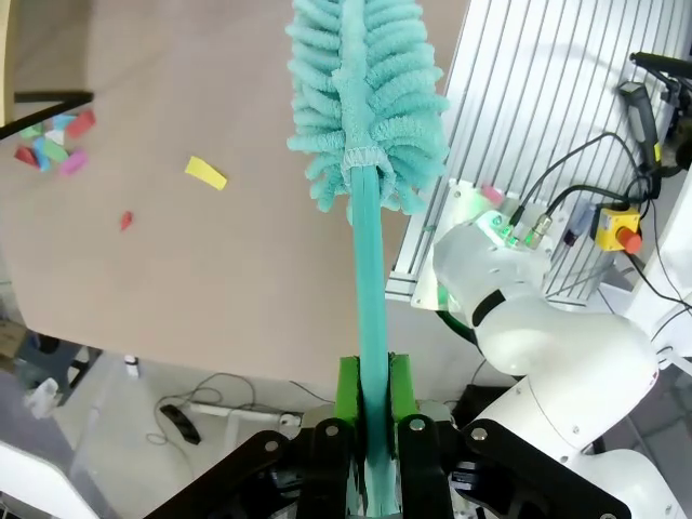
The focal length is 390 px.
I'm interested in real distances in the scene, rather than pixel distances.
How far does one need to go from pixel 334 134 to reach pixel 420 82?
3.6 centimetres

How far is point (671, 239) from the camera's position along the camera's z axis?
55.3 centimetres

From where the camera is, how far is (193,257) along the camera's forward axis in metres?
0.476

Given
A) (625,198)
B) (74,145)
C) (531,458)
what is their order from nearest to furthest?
(531,458), (74,145), (625,198)

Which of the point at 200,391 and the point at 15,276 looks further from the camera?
the point at 200,391

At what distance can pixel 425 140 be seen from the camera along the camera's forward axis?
0.129 meters

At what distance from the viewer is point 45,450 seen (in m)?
1.853

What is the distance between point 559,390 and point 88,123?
59.3 centimetres

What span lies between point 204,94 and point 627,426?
3131 millimetres

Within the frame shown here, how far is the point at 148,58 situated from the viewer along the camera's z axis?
1.125 feet

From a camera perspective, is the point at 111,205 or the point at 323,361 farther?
the point at 323,361

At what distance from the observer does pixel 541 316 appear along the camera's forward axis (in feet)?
1.366

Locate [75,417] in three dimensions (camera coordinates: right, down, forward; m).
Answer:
(-1.859, 1.020, 2.037)

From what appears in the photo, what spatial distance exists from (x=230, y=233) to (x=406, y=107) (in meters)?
0.372

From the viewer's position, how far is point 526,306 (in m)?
0.445

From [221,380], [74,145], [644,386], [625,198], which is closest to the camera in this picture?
[644,386]

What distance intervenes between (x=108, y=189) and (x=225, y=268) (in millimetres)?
184

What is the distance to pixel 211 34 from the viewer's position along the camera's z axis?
0.339 metres

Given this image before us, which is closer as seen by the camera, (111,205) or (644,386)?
(644,386)

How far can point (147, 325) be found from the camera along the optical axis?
1.739 ft

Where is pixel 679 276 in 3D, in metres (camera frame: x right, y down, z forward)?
(0.627, 0.019, 0.563)

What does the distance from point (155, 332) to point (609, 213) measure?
784mm

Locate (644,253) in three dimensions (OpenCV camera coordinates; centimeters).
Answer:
(56.2, -2.4, 60.5)
